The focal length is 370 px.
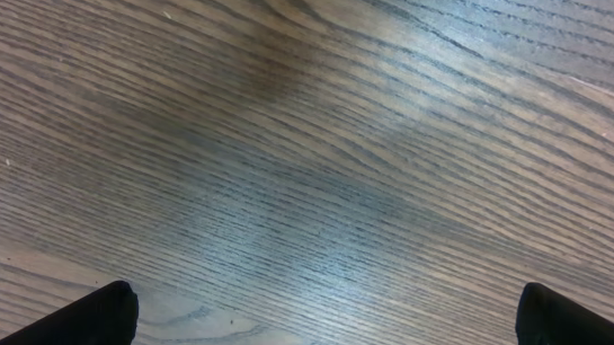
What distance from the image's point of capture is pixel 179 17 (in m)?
0.14

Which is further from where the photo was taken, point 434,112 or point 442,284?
point 442,284

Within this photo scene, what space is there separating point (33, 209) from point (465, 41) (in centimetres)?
20.6

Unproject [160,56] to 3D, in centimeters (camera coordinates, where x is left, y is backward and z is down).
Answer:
(5.8, -14.8, -4.6)

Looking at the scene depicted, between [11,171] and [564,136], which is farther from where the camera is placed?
[11,171]

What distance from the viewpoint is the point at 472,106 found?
14.5 cm

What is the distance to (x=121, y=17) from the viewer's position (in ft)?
0.47

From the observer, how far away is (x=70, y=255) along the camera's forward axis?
0.607 feet

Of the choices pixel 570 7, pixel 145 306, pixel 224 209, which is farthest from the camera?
pixel 145 306

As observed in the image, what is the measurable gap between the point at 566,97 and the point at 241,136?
0.13 m

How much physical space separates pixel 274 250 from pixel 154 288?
0.07 metres

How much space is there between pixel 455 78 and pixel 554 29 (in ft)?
0.13

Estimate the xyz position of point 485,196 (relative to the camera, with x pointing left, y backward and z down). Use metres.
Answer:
(-0.078, -0.157, 0.011)

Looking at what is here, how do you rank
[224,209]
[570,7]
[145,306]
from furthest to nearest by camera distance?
[145,306]
[224,209]
[570,7]

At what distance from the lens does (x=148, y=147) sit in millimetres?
162

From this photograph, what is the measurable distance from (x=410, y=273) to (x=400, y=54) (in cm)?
10.1

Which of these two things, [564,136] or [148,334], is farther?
[148,334]

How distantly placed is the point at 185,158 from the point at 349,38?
86 mm

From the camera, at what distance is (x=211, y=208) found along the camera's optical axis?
0.556 ft

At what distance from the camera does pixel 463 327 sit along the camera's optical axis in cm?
18.2

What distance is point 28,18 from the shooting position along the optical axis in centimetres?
14.7

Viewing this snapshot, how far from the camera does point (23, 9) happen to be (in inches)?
5.76

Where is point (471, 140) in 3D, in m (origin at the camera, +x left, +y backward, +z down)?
(-0.069, -0.150, -0.013)
